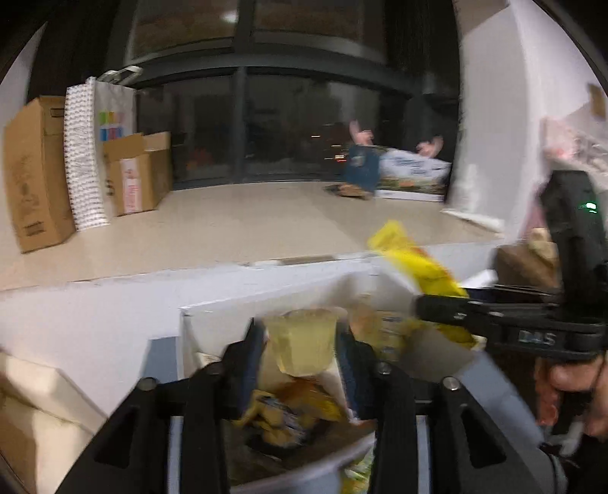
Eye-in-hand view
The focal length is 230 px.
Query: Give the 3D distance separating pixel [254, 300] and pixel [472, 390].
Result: Roughly 0.369 m
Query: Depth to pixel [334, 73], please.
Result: Roughly 0.618 m
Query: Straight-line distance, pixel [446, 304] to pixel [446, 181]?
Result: Roughly 0.789 m
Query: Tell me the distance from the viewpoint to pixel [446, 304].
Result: Roughly 0.133 m
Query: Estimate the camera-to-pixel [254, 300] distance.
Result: Roughly 0.277 m
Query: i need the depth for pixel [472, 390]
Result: Roughly 0.257 m
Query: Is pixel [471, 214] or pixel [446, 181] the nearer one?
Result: Pixel [471, 214]
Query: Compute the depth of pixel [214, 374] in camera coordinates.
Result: Roughly 0.073 m
